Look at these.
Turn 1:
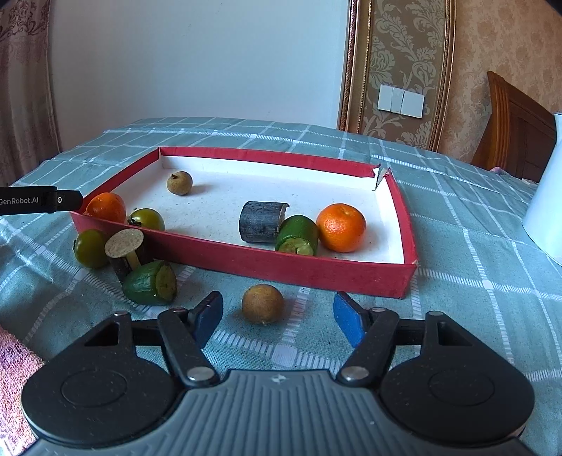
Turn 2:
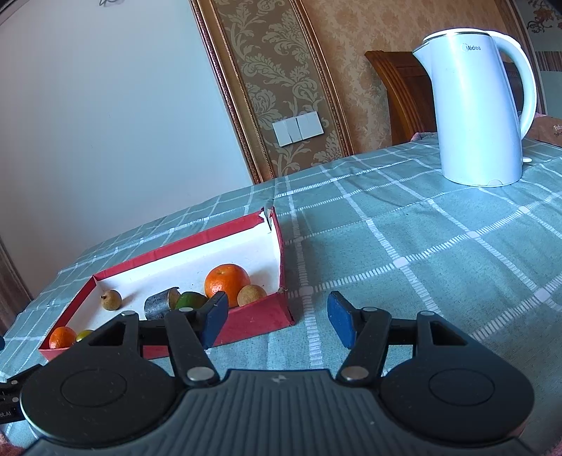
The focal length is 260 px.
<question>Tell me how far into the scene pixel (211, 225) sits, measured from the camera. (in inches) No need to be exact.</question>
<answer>20 inches</answer>
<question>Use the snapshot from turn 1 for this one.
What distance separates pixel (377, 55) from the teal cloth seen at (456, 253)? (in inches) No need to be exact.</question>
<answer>29 inches</answer>
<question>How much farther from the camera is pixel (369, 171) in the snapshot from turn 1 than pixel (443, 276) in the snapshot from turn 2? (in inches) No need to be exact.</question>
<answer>5 inches</answer>
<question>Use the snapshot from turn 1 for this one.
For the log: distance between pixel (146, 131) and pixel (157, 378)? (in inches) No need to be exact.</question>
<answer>26 inches</answer>
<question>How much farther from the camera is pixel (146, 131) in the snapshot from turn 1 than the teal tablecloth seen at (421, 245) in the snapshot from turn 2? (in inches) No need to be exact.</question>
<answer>13 inches</answer>
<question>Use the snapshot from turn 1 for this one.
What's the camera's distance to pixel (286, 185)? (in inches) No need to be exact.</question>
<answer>13 inches</answer>
